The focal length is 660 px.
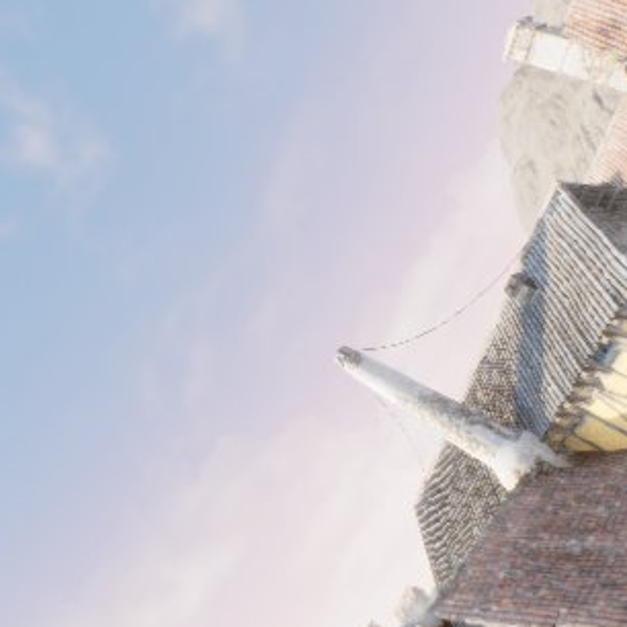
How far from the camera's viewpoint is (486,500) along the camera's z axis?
2018 centimetres

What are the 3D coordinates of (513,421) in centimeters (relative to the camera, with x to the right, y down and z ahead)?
(574, 321, 1921)

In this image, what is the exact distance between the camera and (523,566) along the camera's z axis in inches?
549

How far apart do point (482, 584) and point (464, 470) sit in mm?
8302

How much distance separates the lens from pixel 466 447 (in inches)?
730

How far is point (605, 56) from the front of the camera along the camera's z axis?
25.8 m

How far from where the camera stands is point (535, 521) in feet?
50.7

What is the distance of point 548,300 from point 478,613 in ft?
28.8

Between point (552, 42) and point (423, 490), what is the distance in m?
18.0

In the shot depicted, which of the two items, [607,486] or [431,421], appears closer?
[607,486]

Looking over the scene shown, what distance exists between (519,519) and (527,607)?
345 cm

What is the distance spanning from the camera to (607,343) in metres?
16.4

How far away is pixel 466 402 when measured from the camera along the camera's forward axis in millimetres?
22391

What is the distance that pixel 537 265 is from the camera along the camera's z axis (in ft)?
62.5

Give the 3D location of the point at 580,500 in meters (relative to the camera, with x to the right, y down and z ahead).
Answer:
(6.32, 4.54, 15.78)

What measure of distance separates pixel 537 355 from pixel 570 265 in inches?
102

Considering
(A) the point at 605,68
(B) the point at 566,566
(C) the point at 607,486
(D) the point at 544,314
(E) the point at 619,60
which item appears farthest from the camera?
(A) the point at 605,68

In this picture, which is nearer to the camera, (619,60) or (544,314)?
(544,314)

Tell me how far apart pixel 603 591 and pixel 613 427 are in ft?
18.4

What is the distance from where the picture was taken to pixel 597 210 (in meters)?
19.4

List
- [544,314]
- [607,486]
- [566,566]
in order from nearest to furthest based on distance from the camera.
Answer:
1. [566,566]
2. [607,486]
3. [544,314]

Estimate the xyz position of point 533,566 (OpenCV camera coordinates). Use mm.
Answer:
(4615, 5393, 13815)

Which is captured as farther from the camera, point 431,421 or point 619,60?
point 619,60
